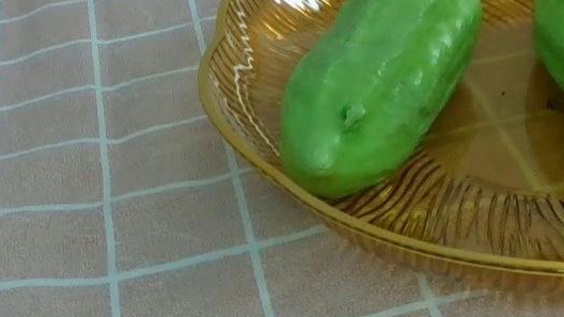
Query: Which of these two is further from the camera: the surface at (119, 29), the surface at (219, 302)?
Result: the surface at (119, 29)
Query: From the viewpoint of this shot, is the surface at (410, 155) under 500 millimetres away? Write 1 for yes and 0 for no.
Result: 1
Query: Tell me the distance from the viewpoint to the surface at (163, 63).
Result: 411 millimetres
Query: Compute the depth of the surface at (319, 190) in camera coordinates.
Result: 296 millimetres
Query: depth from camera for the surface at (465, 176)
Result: 332 millimetres
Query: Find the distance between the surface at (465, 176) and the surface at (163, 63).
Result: 144 millimetres
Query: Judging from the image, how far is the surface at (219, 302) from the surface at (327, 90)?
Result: 74 millimetres
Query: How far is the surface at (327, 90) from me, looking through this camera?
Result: 307 millimetres
